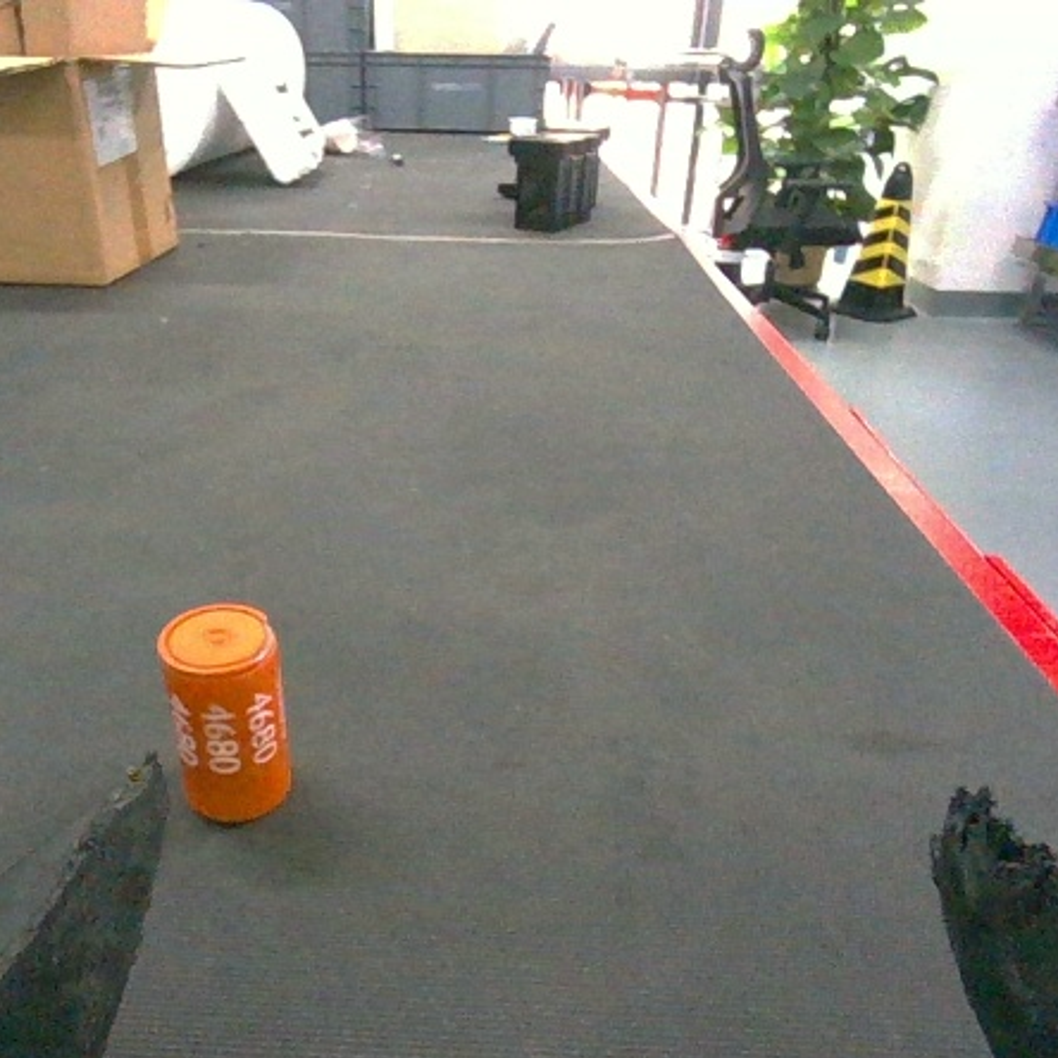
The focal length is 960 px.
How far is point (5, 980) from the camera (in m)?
0.07
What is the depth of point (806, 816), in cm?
40.7
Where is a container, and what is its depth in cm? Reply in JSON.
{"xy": [218, 649], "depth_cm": 36.7}
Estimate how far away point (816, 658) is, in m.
0.51
